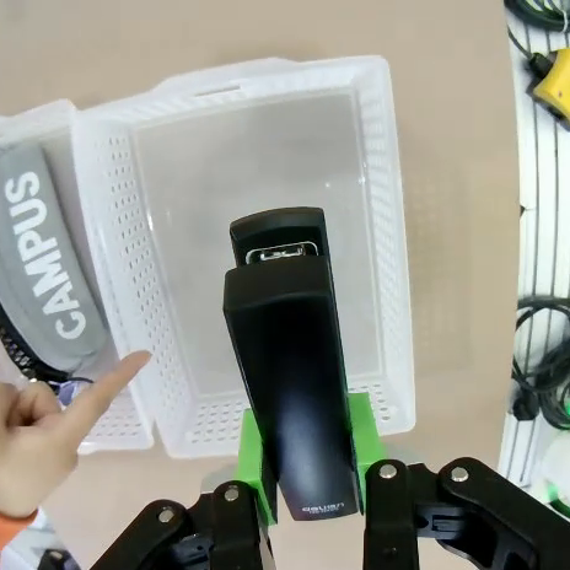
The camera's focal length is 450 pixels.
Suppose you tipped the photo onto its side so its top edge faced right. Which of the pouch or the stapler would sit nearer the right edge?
the pouch

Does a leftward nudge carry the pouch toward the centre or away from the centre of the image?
away from the centre

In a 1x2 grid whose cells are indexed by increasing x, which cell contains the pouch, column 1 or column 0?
column 0

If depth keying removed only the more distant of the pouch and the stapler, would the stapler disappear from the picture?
no

